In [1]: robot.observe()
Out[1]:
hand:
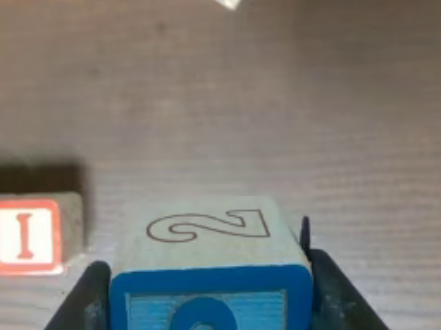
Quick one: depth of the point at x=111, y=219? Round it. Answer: 10in
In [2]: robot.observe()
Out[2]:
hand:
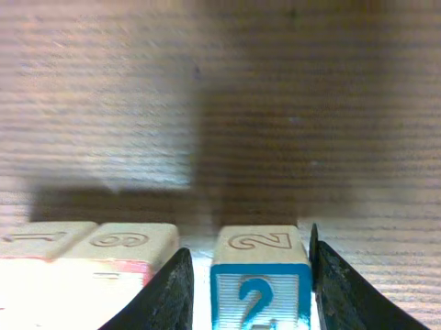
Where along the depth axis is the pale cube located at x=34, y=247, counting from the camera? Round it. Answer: 4in
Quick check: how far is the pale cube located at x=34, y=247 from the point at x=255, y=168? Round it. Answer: 3in
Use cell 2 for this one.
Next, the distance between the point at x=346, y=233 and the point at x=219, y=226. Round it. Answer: 2in
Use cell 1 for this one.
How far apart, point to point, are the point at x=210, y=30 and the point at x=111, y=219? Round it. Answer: 4in
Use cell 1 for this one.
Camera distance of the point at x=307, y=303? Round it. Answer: 3in
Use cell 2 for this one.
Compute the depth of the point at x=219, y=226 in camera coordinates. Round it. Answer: 5in
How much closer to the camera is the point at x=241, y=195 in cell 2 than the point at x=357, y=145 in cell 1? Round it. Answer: 5in
